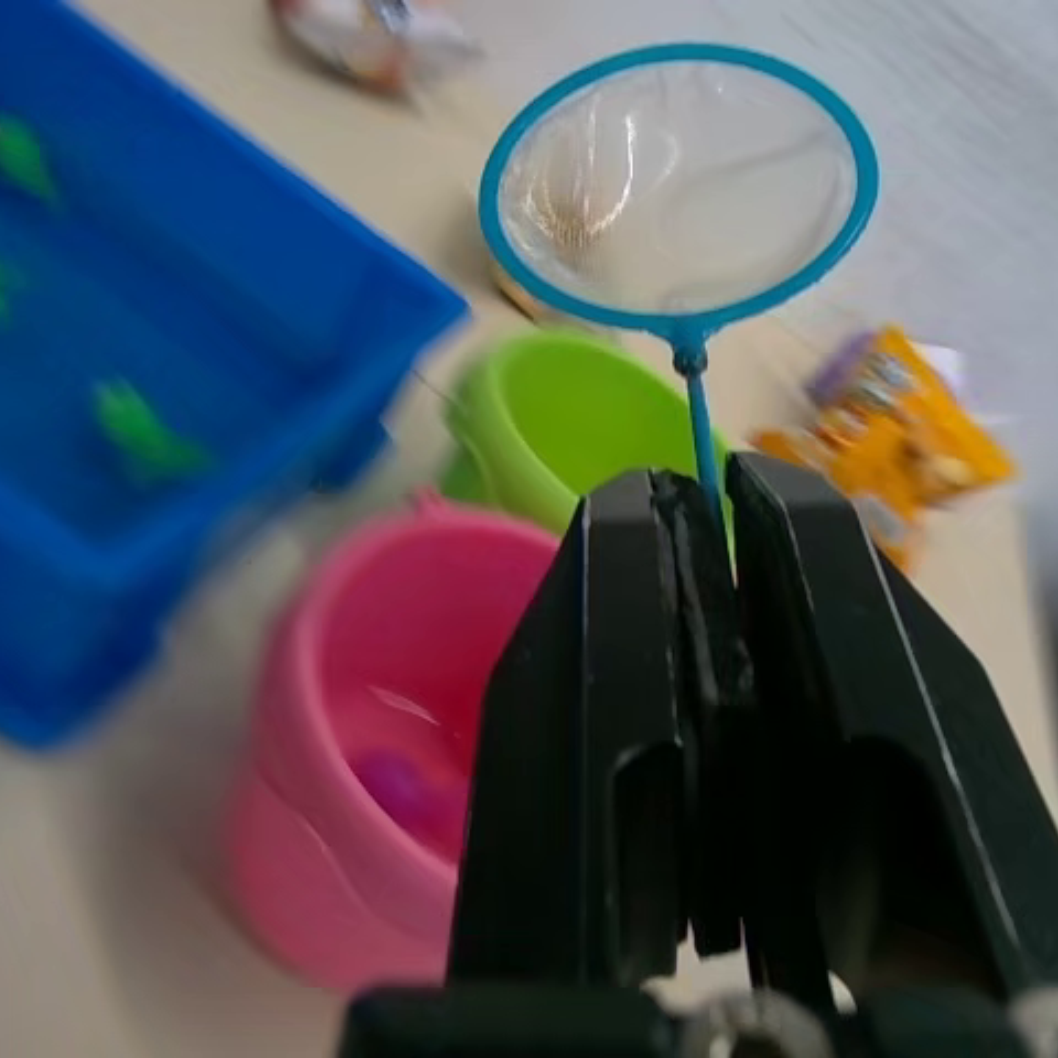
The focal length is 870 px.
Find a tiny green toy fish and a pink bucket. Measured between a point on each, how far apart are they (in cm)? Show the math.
Tiny green toy fish: at (155, 452), depth ~ 28.5 cm
Pink bucket: at (371, 739), depth ~ 25.7 cm
Difference across the image ~ 11.8 cm
Depth difference = 28.5 - 25.7 = 2.8 cm
Total distance = sqrt(difference across the image**2 + depth difference**2) = sqrt(11.8**2 + 2.8**2) = 12.1 cm
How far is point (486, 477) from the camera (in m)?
0.288
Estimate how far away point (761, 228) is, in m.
0.168
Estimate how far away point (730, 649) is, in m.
0.068
